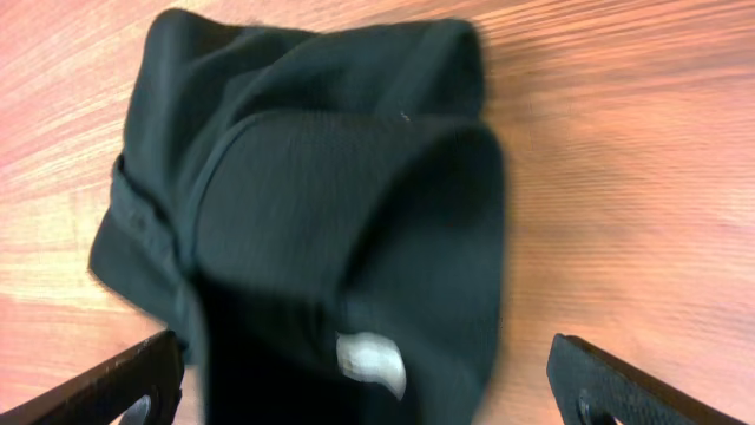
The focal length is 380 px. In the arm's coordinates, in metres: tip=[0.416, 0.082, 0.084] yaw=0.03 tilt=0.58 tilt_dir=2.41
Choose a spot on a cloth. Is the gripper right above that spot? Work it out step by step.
Cloth: at (302, 226)
Where the gripper would land: (441, 294)
Error right in the image ~ -0.041 m
Error up in the image ~ 0.027 m
Image right, in the arm's axes = (cos(yaw), sin(yaw)) = (cos(0.03), sin(0.03)) = (1.000, 0.030)
Image up, in the arm's axes = (-sin(yaw), cos(yaw)) = (-0.030, 1.000)
Move = error right * image right + error up * image up = -0.041 * (1.000, 0.030) + 0.027 * (-0.030, 1.000) = (-0.042, 0.026) m
Goal = tip + move = (0.416, 0.082) + (-0.042, 0.026) = (0.374, 0.108) m
Distance to move = sqrt((-0.042)**2 + 0.026**2) = 0.049 m
Lined up (within 0.02 m)? 0.049 >= 0.02, so no
